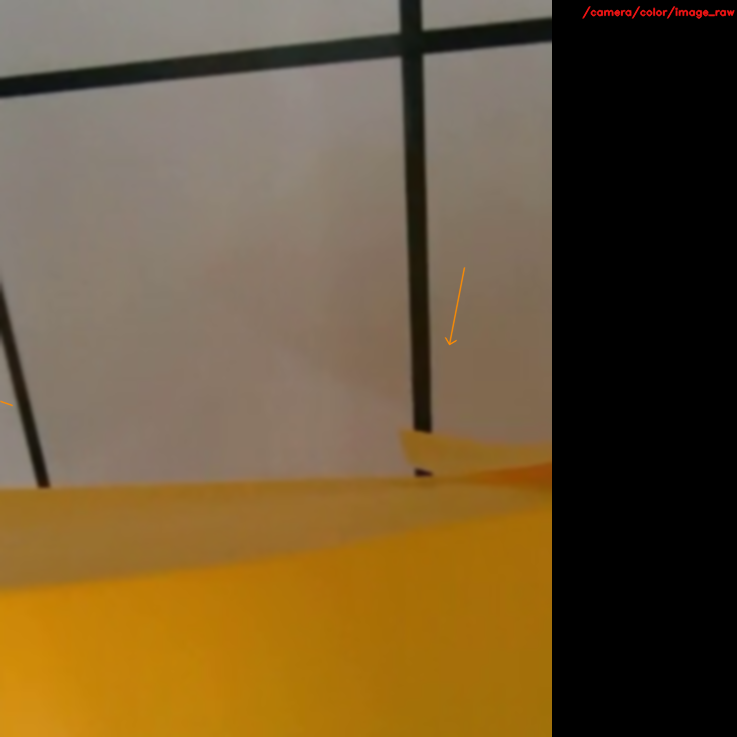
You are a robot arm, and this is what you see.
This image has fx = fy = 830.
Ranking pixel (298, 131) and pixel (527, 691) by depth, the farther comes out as pixel (298, 131).
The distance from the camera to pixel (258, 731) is 103 mm.
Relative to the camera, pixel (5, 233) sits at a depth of 197 mm.
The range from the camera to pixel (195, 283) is 187 mm.
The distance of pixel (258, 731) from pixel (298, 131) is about 115 mm.
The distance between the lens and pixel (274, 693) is 102 mm.
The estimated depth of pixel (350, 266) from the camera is 176 mm.
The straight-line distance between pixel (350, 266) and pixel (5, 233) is 81 mm.
